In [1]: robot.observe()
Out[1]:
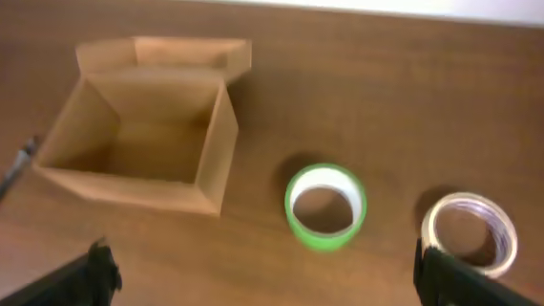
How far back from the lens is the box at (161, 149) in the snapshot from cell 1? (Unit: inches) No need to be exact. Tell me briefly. 18 inches, roughly.
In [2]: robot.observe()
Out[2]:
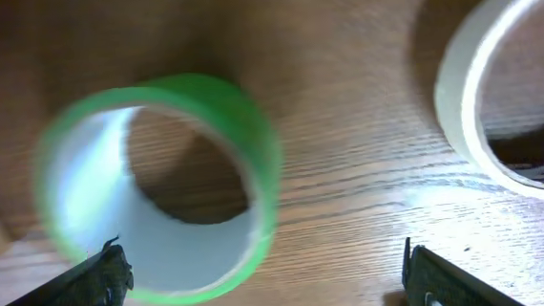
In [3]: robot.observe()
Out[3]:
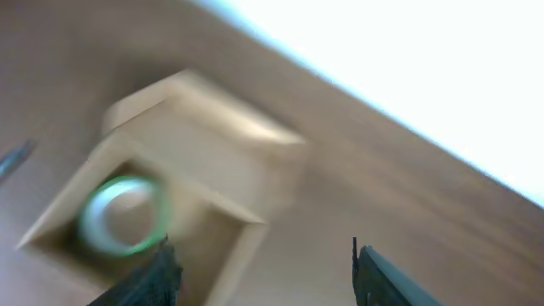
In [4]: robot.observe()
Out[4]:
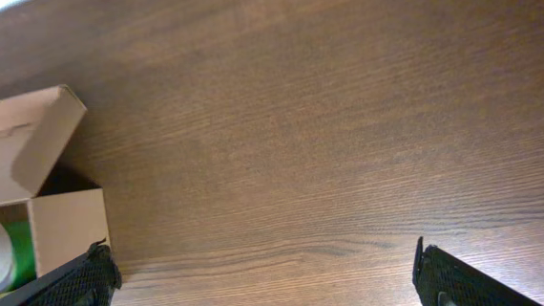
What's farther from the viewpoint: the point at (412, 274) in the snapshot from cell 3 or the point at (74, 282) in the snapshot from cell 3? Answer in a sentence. The point at (412, 274) in the snapshot from cell 3 is farther.
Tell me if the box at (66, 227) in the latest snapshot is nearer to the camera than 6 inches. no
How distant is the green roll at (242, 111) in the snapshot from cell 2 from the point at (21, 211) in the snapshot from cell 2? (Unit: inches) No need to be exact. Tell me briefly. 6 inches or so.
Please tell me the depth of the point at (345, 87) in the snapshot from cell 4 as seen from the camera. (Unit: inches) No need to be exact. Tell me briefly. About 14 inches from the camera.
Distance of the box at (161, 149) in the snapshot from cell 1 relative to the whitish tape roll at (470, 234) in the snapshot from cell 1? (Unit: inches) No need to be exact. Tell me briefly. Around 17 inches.
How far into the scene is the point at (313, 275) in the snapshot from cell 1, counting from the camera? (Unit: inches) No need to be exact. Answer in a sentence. It's roughly 14 inches from the lens.
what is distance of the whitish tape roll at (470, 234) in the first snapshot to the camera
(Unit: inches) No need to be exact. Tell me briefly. 15 inches, roughly.
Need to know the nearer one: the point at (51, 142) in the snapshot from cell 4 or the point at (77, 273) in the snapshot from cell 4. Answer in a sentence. The point at (77, 273) in the snapshot from cell 4 is the nearer one.
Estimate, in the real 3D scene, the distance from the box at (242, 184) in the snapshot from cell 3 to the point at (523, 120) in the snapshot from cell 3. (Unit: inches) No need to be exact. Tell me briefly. roughly 15 inches
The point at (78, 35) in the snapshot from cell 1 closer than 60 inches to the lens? yes
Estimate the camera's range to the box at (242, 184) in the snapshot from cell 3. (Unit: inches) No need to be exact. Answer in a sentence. The camera is 18 inches from the box at (242, 184) in the snapshot from cell 3.
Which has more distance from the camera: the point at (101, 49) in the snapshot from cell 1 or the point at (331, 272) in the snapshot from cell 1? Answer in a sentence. The point at (101, 49) in the snapshot from cell 1 is the more distant one.
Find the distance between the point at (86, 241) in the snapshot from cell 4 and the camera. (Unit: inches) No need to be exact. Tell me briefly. About 14 inches from the camera.
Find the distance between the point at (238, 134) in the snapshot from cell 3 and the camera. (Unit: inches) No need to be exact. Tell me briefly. Somewhere near 19 inches.
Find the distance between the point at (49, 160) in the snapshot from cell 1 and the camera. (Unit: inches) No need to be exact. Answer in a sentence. Its depth is about 14 inches.
